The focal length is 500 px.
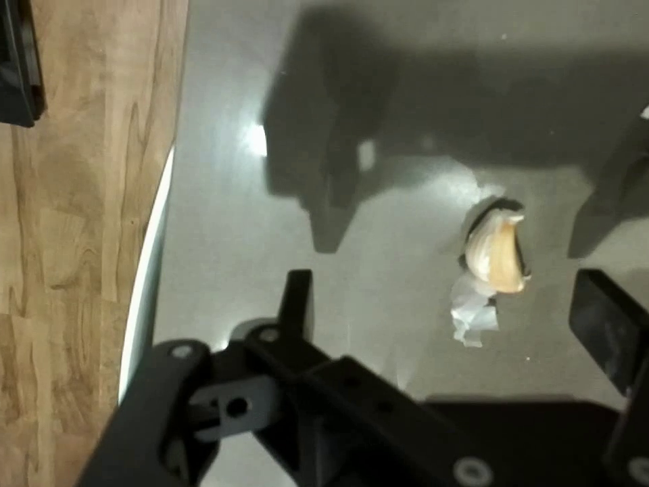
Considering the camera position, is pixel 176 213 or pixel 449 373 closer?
pixel 176 213

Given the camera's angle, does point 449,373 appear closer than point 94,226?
Yes

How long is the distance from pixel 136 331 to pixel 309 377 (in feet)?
0.94

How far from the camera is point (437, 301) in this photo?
191 mm

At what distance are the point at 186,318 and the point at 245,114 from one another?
90 mm

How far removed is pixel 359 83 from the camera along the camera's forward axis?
0.15 meters

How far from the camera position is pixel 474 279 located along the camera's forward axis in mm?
181

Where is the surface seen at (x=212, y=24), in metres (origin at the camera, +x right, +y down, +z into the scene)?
(-0.032, -0.062, 0.143)

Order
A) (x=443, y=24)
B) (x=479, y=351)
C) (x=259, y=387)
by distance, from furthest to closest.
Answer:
1. (x=479, y=351)
2. (x=443, y=24)
3. (x=259, y=387)

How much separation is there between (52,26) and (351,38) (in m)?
1.15

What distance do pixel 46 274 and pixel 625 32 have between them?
1541mm

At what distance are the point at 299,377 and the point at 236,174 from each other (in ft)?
0.30

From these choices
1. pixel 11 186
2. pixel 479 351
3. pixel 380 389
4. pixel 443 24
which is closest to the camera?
pixel 380 389

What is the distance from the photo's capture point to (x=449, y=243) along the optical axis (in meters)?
0.18

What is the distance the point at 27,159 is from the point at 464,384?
4.268ft

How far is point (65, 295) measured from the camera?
145.5 centimetres

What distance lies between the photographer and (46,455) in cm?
185.8

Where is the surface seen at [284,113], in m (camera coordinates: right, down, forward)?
(-0.012, -0.040, 0.156)

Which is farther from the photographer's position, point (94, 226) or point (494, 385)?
point (94, 226)

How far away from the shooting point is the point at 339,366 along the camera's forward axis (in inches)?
3.80

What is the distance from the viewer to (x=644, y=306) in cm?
18.5

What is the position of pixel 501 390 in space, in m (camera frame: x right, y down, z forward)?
(0.078, 0.065, 0.215)

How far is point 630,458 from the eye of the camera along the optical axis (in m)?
0.07
